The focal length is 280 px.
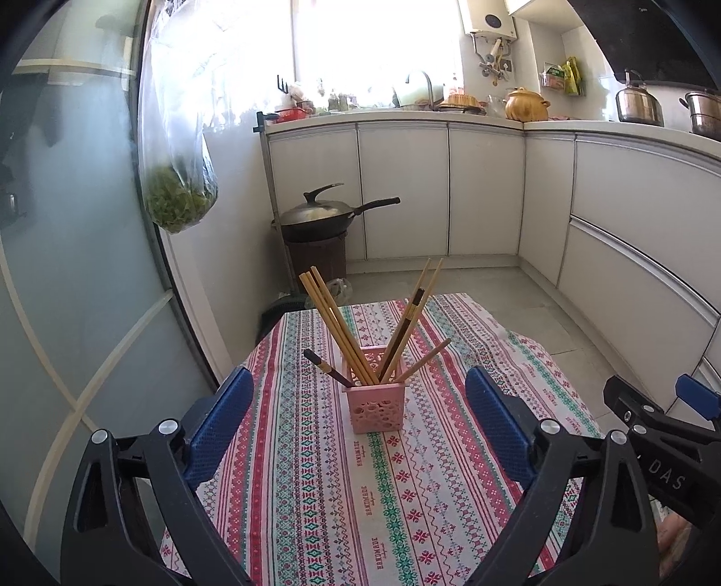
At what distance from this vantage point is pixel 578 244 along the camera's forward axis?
785mm

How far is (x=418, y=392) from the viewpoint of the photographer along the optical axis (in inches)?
16.04

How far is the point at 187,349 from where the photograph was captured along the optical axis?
0.42m

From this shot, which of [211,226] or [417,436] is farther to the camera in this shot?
[211,226]

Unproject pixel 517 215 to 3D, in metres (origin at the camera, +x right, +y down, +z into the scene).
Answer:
(0.786, -0.397, 1.195)

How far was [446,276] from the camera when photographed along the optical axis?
4.323 ft

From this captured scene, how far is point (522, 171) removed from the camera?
1.08m

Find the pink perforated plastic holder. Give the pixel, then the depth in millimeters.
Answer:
(378,406), 321 millimeters

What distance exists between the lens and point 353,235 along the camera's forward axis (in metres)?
1.28

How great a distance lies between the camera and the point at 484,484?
253 mm

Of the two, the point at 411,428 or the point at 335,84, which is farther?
the point at 335,84

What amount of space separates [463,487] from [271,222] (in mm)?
1167

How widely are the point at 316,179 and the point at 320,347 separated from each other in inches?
34.79

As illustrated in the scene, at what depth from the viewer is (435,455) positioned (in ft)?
1.00

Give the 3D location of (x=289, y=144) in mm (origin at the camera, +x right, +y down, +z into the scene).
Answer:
(-310, -661, 1067)

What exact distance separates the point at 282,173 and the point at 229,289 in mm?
635

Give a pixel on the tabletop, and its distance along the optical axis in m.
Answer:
(361, 496), 0.264 m

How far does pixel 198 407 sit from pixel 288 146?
4.079 ft

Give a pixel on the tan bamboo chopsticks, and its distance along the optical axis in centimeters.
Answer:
[330, 318], 33.8 centimeters

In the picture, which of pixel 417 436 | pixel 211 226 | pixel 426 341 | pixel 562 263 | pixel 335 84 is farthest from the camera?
pixel 335 84
